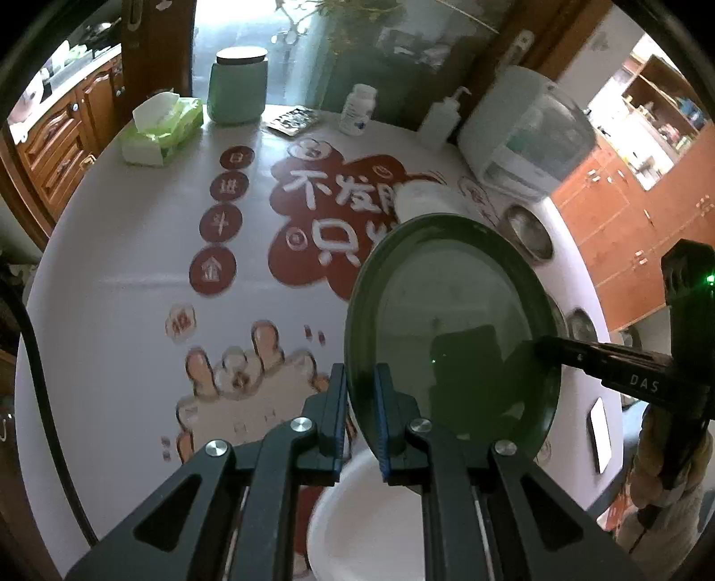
### Estimate the camera's range to the surface at (357, 145).
44.3 cm

### What's the distance to the green plate at (452, 330) from the camera position?
15.7 cm

### the surface at (383, 355) vs the surface at (304, 243), which is further away
the surface at (304, 243)

### The surface at (294, 153) — depth?
38.8 cm

### State how much farther from the camera the surface at (538, 252) is than the surface at (169, 191).
11.7 cm

### Can you tell if the surface at (195, 456) is more than 10 cm away from the camera? Answer yes or no.
no

### What is the true 3D distance from the green plate at (452, 330) to the surface at (357, 145)?
42.2 cm

